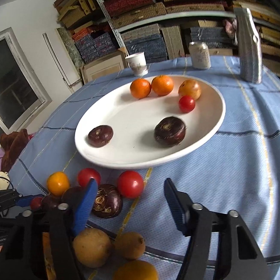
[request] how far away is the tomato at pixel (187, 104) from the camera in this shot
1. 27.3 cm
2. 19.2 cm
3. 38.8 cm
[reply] 2. 19.2 cm
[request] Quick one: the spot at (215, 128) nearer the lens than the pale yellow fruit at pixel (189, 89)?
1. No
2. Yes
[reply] 2. Yes
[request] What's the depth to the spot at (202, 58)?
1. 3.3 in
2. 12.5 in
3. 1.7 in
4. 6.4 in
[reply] 2. 12.5 in
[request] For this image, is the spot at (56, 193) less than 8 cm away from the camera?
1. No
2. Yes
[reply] 1. No
